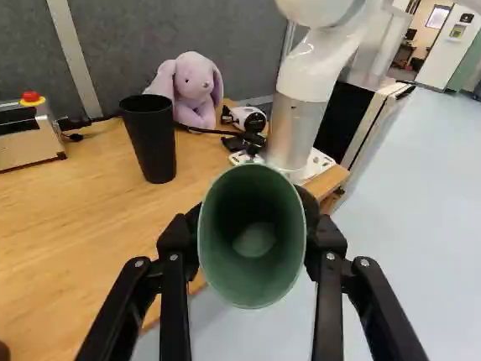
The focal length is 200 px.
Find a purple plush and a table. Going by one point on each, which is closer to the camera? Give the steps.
Purple plush: at (193, 89), depth: about 53.9 cm
Table: at (69, 220), depth: about 34.6 cm
Comparison: 34.6 < 53.9
Closer to the camera: table
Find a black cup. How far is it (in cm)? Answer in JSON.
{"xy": [152, 138], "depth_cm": 36.6}
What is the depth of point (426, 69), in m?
5.085
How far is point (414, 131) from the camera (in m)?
2.795
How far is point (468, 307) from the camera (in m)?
0.995
